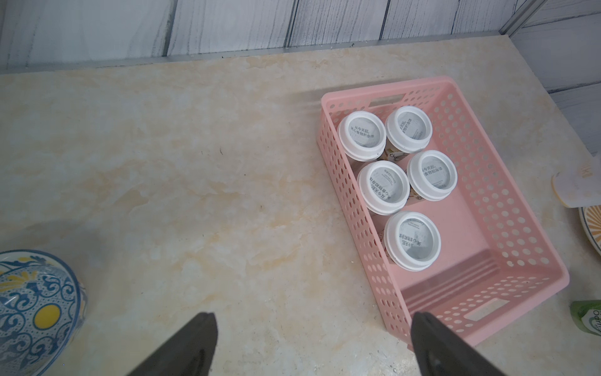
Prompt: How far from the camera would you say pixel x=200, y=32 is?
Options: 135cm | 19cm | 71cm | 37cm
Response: 37cm

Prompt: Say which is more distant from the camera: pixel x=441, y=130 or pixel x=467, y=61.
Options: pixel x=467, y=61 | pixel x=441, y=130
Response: pixel x=467, y=61

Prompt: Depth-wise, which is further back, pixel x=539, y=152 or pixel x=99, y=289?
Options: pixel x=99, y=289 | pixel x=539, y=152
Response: pixel x=539, y=152

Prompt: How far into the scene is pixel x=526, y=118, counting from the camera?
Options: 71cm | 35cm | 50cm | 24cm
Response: 50cm

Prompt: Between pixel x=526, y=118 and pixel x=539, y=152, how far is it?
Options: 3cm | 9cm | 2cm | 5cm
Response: 9cm

